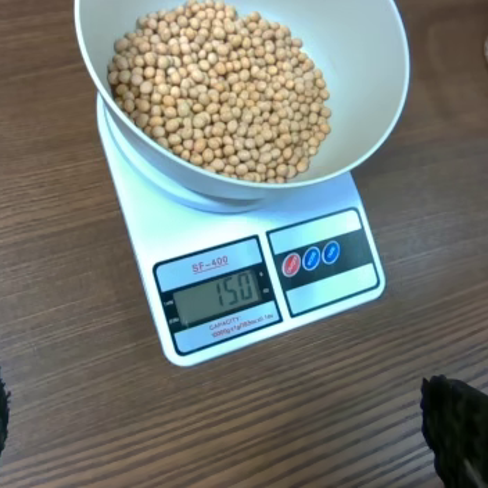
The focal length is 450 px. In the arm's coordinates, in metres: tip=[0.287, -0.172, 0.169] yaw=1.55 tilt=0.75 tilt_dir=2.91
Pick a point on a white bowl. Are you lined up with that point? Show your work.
White bowl: pixel (345, 22)
Spot straight below the gripper: (162, 377)
Offset right in the image ≈ 0.091 m
Offset up in the image ≈ 0.202 m
Image right, in the arm's axes = (cos(yaw), sin(yaw)) = (cos(1.55), sin(1.55)) = (0.021, 1.000)
Image up, in the arm's axes = (-sin(yaw), cos(yaw)) = (-1.000, 0.021)
Move = offset right × image right + offset up × image up = 0.091 × (0.021, 1.000) + 0.202 × (-1.000, 0.021) = (-0.200, 0.095) m
Goal = tip + move = (0.287, -0.172) + (-0.200, 0.095) = (0.087, -0.077) m
Distance to move = √((-0.200)² + 0.095²) = 0.221 m
Lined up (within 0.02 m)? 0.221 ≥ 0.02, so no
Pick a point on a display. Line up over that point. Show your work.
Display: pixel (214, 298)
Spot straight below the gripper: (162, 377)
Offset right in the image ≈ 0.026 m
Offset up in the image ≈ 0.046 m
Image right, in the arm's axes = (cos(yaw), sin(yaw)) = (cos(1.55), sin(1.55)) = (0.021, 1.000)
Image up, in the arm's axes = (-sin(yaw), cos(yaw)) = (-1.000, 0.021)
Move = offset right × image right + offset up × image up = 0.026 × (0.021, 1.000) + 0.046 × (-1.000, 0.021) = (-0.045, 0.027) m
Goal = tip + move = (0.287, -0.172) + (-0.045, 0.027) = (0.242, -0.145) m
Distance to move = √((-0.045)² + 0.027²) = 0.052 m
Already lined up (within 0.02 m)? 0.052 ≥ 0.02, so no
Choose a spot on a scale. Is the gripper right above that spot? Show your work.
Scale: pixel (257, 266)
Spot straight below the gripper: (162, 377)
Offset right in the image ≈ 0.053 m
Offset up in the image ≈ 0.065 m
Image right, in the arm's axes = (cos(yaw), sin(yaw)) = (cos(1.55), sin(1.55)) = (0.021, 1.000)
Image up, in the arm's axes = (-sin(yaw), cos(yaw)) = (-1.000, 0.021)
Move = offset right × image right + offset up × image up = 0.053 × (0.021, 1.000) + 0.065 × (-1.000, 0.021) = (-0.064, 0.054) m
Goal = tip + move = (0.287, -0.172) + (-0.064, 0.054) = (0.223, -0.118) m
Distance to move = √((-0.064)² + 0.054²) = 0.084 m
Lined up (within 0.02 m)? 0.084 ≥ 0.02, so no
